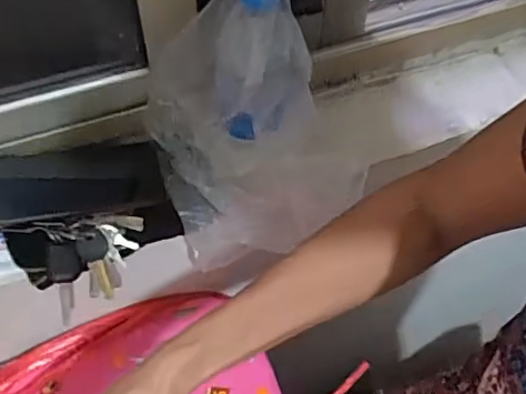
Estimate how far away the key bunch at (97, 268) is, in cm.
59.4
